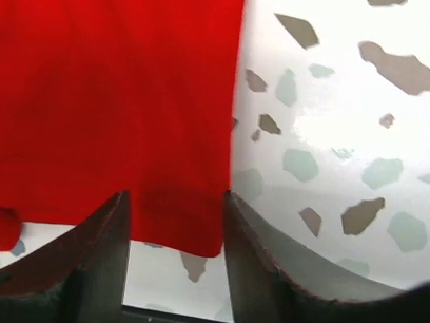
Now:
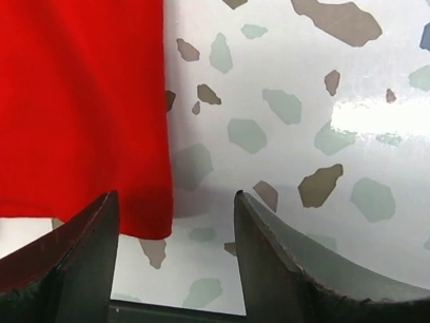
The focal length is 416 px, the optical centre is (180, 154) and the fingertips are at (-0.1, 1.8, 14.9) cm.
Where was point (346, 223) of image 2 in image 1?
[380, 251]
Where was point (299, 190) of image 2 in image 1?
[342, 218]
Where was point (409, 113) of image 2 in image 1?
out of view
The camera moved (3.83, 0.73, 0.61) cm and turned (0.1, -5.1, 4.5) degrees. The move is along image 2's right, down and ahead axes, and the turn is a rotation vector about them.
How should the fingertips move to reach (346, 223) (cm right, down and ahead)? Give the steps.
Match in image 1: (380, 251)
Lens distortion: small
With the camera's turn undone = (380, 251) rotated by (-0.1, 5.1, -4.5) degrees = (435, 238)
Disparity in x = 435 - 346 = 89 px
Pixels from centre = 435 - 180 = 255 px
Depth = (focal length * move right - pixels from centre * move ahead) / disparity = (416 * 3.83 - 255 * 0.61) / 89 = (1593.28 - 155.55) / 89 = 1437.73 / 89 = 16.2 cm
Right of the camera = (x - centre x) * depth / focal length = (346 - 180) * 16.2 / 416 = 6.5 cm
Down from the camera = (y - centre y) * depth / focal length = (223 - 154) * 16.2 / 416 = 2.7 cm
Offset = (right, down, depth) - fingertips = (6.5, 2.7, 16.2) - (-0.1, 1.8, 14.9) = (6.6, 0.9, 1.3) cm
If I closed now, would that point be between the fingertips? no
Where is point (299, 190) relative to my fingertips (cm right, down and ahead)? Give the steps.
Match in image 1: (342, 218)
Lens distortion: small
With the camera's turn undone = (342, 218) rotated by (-0.1, 5.1, -4.5) degrees = (391, 206)
Disparity in x = 391 - 299 = 92 px
Pixels from centre = 391 - 180 = 211 px
Depth = (focal length * move right - pixels from centre * move ahead) / disparity = (416 * 3.83 - 211 * 0.61) / 92 = (1593.28 - 128.71) / 92 = 1464.57 / 92 = 15.9 cm
Right of the camera = (x - centre x) * depth / focal length = (299 - 180) * 15.9 / 416 = 4.5 cm
Down from the camera = (y - centre y) * depth / focal length = (190 - 154) * 15.9 / 416 = 1.4 cm
Offset = (right, down, depth) - fingertips = (4.5, 1.4, 15.9) - (-0.1, 1.8, 14.9) = (4.6, -0.4, 1.0) cm
If I closed now, would that point be between the fingertips? maybe
